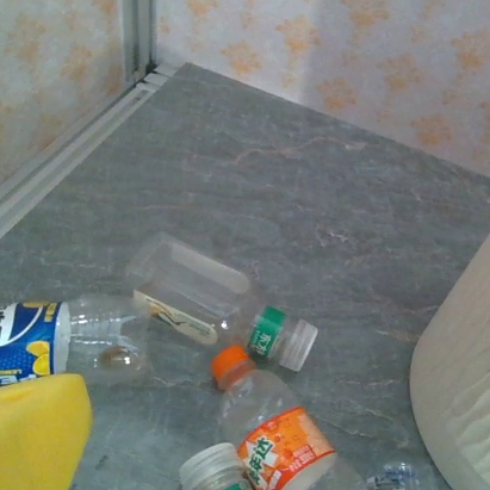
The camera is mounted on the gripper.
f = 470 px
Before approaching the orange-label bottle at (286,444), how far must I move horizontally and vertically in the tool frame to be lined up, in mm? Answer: Left 20 mm, down 202 mm
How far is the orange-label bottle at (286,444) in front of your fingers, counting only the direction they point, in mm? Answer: 144 mm
